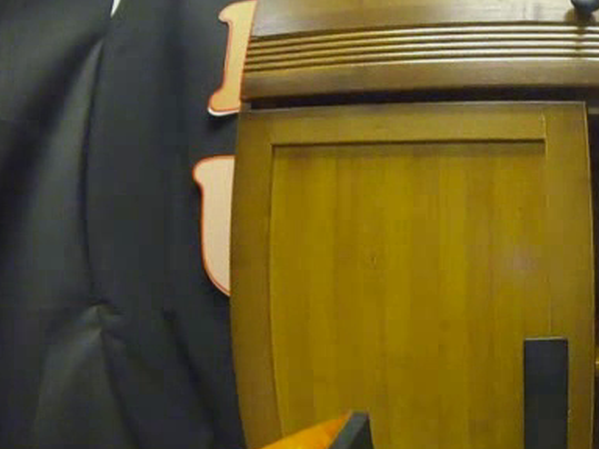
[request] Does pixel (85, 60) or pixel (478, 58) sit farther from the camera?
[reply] Pixel (85, 60)
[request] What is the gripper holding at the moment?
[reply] The gripper doesn't appear to be holding anything.
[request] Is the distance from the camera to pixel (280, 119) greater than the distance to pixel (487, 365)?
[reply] Yes
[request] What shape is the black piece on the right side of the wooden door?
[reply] It is a tall, narrow rectangle.
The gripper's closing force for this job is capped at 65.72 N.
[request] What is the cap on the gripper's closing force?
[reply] 65.72 N
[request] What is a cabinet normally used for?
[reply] Storing things
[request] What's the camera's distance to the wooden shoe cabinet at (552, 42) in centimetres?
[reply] 32.1 centimeters
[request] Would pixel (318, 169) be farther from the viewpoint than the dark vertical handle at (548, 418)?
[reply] Yes
